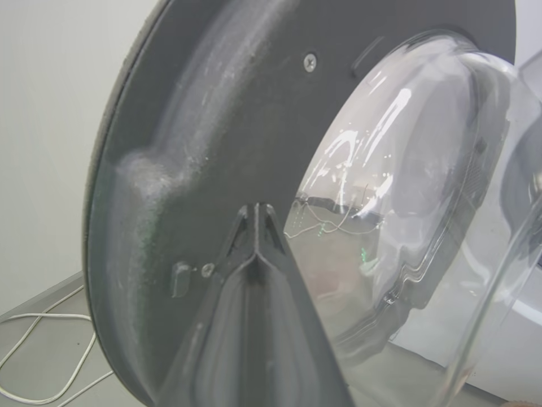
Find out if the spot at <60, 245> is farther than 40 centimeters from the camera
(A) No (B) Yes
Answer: B
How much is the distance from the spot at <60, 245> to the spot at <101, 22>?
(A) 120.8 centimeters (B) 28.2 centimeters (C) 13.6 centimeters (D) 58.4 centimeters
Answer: D
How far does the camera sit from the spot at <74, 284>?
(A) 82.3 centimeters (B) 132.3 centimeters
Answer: A
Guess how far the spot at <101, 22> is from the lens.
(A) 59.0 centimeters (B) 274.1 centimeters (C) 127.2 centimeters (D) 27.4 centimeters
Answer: A
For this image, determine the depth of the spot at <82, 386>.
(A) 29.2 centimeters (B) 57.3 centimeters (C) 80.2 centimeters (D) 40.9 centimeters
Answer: B
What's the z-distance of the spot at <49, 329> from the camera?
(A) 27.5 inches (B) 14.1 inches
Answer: A
